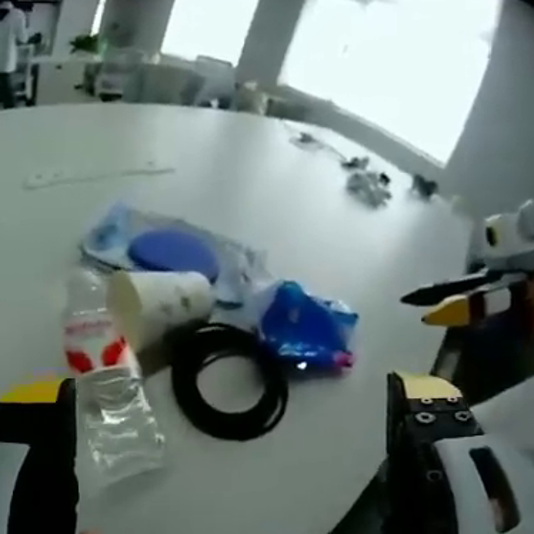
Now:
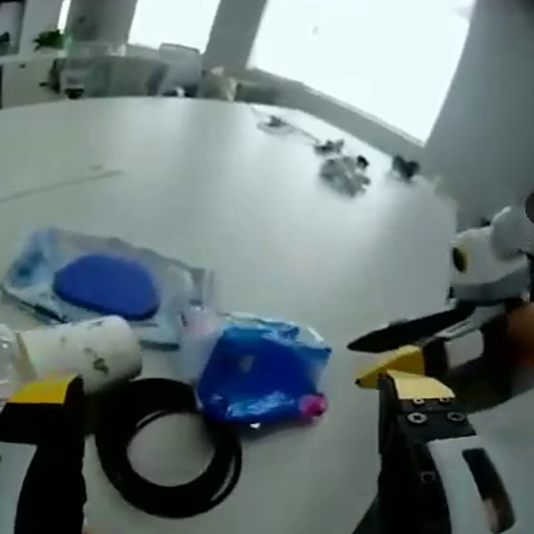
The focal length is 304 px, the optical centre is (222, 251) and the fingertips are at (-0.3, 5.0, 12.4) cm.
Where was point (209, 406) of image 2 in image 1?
[267, 343]
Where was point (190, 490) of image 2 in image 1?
[246, 417]
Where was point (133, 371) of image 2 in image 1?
[206, 315]
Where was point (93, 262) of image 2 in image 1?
[162, 235]
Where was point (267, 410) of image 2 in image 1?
[309, 355]
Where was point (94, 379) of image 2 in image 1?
[181, 313]
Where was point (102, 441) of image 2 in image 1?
[176, 373]
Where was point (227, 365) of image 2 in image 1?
[280, 315]
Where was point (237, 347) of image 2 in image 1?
[289, 298]
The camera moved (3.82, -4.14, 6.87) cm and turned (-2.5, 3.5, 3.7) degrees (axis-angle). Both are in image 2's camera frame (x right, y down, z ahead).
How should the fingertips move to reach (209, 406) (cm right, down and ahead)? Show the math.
Match in image 1: (267, 343)
Lens distortion: too large to triangulate
Depth by eye ≈ 18.9 cm
Right of the camera ≈ -0.9 cm
Down from the camera ≈ 10.6 cm
From the fingertips = (right, down, depth) − fingertips = (-0.9, 10.6, 18.9) − (-0.3, 5.0, 12.4) = (-0.6, 5.6, 6.5) cm
Between the fingers? no
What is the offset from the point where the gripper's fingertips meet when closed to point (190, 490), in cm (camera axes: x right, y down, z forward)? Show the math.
Match in image 1: (246, 417)
Lens distortion: too large to triangulate
Depth by eye ≈ 16.4 cm
Right of the camera ≈ -2.3 cm
Down from the camera ≈ 16.9 cm
From the fingertips = (right, down, depth) − fingertips = (-2.3, 16.9, 16.4) − (-0.3, 5.0, 12.4) = (-2.0, 11.9, 4.0) cm
Between the fingers? no
